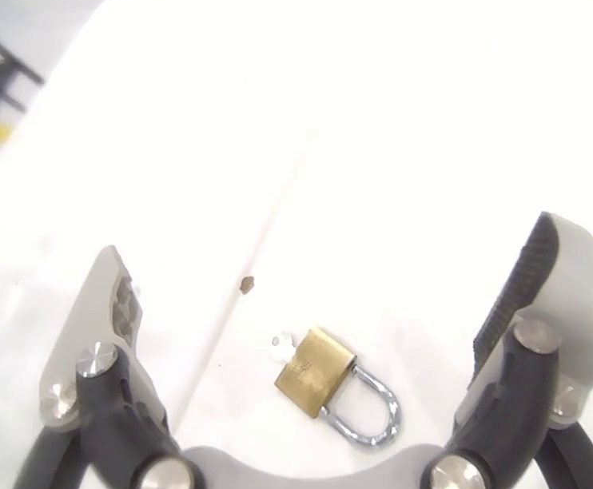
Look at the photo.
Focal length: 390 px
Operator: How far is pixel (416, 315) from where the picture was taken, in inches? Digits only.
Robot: 9.3
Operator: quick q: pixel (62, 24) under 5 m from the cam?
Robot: Yes
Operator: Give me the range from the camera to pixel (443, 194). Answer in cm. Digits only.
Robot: 25.8
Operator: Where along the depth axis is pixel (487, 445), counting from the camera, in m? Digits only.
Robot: 0.062
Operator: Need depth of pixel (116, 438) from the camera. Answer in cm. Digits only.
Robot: 7.2
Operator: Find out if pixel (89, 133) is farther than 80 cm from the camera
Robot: No
